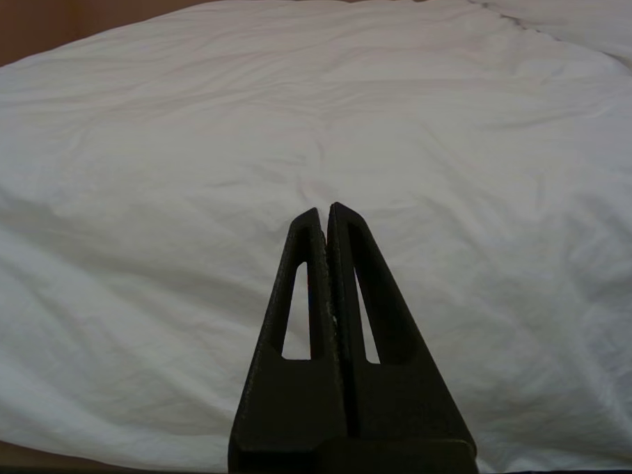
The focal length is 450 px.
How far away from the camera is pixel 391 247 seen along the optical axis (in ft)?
1.468

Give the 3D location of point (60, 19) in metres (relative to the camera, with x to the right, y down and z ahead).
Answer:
(-1.328, -1.133, 2.270)

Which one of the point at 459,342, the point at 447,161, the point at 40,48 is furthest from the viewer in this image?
the point at 40,48

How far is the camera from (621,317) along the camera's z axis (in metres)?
0.456

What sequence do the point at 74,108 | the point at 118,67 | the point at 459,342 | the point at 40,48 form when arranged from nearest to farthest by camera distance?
the point at 459,342 < the point at 74,108 < the point at 118,67 < the point at 40,48

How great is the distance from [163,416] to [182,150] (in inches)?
11.45

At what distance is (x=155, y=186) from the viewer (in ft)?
1.551

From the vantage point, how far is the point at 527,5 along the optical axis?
129.9 centimetres

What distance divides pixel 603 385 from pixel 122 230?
0.503 meters

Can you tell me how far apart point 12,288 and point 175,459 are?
260mm

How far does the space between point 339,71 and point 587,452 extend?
585 mm

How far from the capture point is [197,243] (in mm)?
460

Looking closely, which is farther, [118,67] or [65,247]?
[118,67]

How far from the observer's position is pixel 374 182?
1.538 feet

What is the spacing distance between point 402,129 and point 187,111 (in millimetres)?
261

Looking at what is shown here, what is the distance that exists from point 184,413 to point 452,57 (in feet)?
2.309

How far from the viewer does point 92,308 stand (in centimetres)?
47.8

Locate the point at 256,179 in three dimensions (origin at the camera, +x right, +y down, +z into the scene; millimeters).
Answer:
(-63, -60, 475)

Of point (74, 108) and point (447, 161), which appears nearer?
point (447, 161)

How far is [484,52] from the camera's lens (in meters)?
0.852

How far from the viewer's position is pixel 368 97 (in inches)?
22.89

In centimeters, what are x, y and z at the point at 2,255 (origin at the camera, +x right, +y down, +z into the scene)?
(-34.6, 2.1, 47.7)

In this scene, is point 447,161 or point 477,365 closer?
point 477,365
